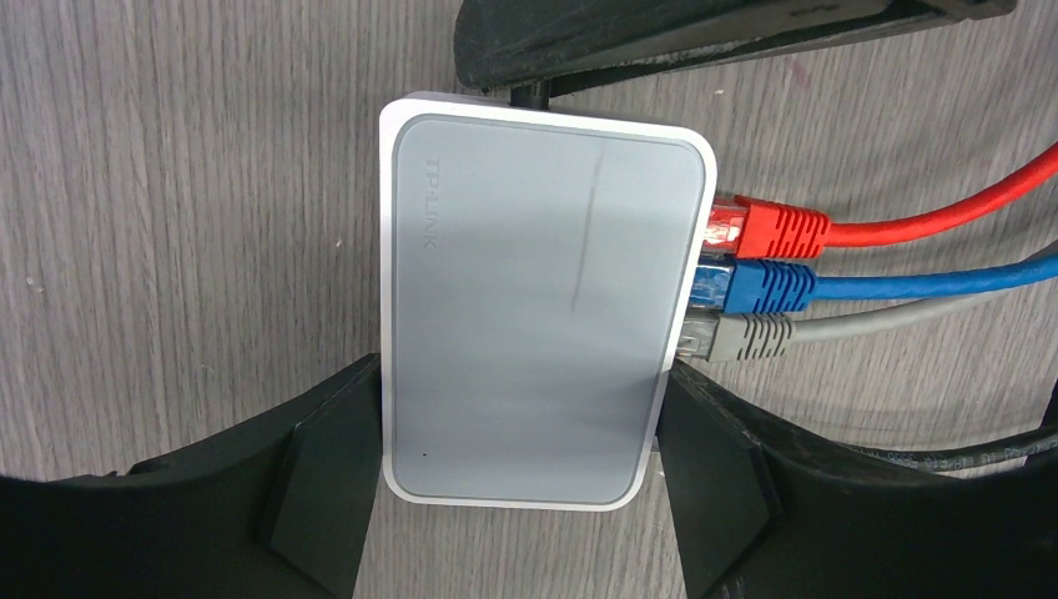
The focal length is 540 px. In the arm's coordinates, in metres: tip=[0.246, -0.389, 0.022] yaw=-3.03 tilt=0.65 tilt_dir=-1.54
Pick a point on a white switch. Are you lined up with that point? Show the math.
White switch: at (544, 300)
Spot straight below the gripper: (517, 367)
Offset right in the image ≈ 0.006 m
Offset up in the image ≈ 0.025 m
Image right, in the arm's axes = (cos(yaw), sin(yaw)) = (cos(-3.03), sin(-3.03)) = (-0.994, -0.111)
Image up, in the arm's axes = (-sin(yaw), cos(yaw)) = (0.111, -0.994)
Move = offset right × image right + offset up × image up = 0.006 × (-0.994, -0.111) + 0.025 × (0.111, -0.994) = (-0.003, -0.026) m
Target = tip + move = (0.246, -0.389) + (-0.003, -0.026) = (0.243, -0.415) m
Distance to move = √((-0.003)² + (-0.026)²) = 0.026 m
Lined up (within 0.02 m)? 0.026 ≥ 0.02, so no
